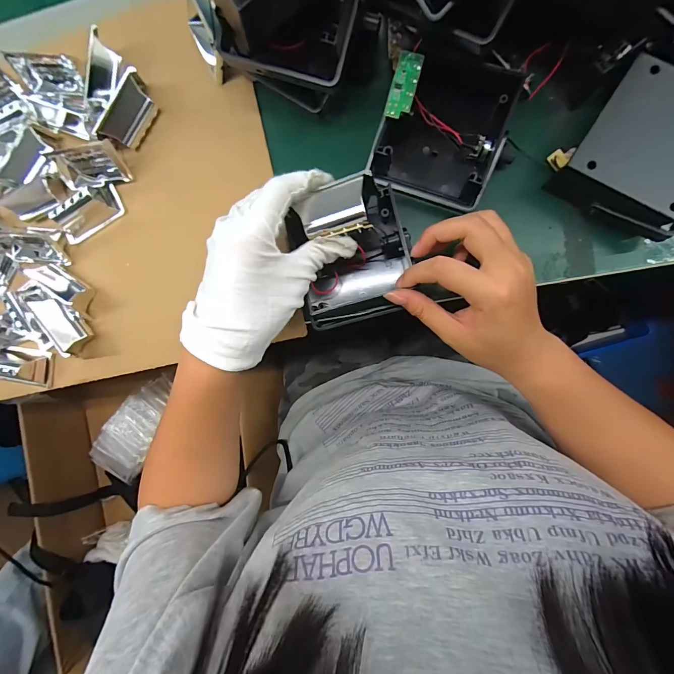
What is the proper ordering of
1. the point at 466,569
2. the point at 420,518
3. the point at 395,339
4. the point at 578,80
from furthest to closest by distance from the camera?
the point at 395,339
the point at 578,80
the point at 420,518
the point at 466,569

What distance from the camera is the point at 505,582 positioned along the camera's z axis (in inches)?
7.25

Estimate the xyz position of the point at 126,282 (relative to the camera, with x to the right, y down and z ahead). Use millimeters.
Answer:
(-209, -54, 336)

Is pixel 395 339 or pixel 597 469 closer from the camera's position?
pixel 597 469

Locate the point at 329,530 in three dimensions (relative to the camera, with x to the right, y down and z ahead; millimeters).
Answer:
(-5, 126, 219)

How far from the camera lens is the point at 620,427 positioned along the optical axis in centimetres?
27.0

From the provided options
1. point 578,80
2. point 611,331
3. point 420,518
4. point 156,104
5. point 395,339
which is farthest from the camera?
point 611,331

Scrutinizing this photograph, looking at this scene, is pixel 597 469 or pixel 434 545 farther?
pixel 597 469

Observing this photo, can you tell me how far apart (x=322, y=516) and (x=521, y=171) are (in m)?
0.309

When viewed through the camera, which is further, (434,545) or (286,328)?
(286,328)

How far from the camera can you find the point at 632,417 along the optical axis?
0.272m

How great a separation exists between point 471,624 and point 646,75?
0.352m

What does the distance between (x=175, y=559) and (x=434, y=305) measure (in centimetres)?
26.9

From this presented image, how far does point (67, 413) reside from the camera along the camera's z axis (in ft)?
2.238

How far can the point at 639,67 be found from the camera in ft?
0.733

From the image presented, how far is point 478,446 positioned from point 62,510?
0.773m

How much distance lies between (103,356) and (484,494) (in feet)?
1.177

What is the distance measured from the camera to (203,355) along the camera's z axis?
0.763 feet

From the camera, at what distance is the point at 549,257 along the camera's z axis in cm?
27.4

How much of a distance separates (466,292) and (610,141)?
0.478 ft

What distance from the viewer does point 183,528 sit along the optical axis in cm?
27.9

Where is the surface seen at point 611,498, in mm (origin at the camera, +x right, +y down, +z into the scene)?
(178, 105, 218)

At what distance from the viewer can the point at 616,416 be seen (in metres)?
0.272
